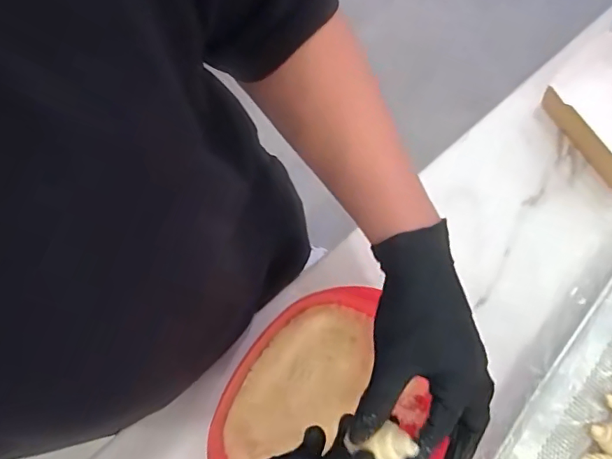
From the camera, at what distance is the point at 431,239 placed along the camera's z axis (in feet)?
1.216

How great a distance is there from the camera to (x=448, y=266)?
1.204ft

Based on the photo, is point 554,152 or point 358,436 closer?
point 358,436

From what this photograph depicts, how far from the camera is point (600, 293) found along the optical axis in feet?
1.737

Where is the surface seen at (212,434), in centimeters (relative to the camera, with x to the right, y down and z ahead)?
(-8.4, 18.7, 47.6)

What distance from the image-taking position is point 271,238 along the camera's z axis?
1.711 feet

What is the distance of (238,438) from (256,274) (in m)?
0.150

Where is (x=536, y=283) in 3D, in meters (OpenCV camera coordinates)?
(0.250, 0.058, 0.545)

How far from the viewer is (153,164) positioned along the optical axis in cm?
26.8

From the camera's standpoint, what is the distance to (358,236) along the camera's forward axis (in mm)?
564

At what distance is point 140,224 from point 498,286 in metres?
0.410

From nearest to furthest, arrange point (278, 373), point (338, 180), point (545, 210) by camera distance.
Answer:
point (338, 180) < point (278, 373) < point (545, 210)

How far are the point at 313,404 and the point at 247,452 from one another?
0.073 metres

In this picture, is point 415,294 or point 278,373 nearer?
point 415,294

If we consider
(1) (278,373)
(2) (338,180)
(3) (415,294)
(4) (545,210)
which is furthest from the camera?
(4) (545,210)

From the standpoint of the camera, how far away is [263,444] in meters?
0.482

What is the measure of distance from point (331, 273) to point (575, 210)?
0.934 ft

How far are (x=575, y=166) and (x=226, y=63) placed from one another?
1.385 feet

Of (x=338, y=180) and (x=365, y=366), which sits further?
(x=365, y=366)

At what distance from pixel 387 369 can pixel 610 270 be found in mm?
330

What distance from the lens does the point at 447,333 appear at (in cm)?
33.9

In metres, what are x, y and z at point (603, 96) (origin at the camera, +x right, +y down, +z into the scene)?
(0.349, -0.156, 0.583)

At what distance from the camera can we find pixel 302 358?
504mm
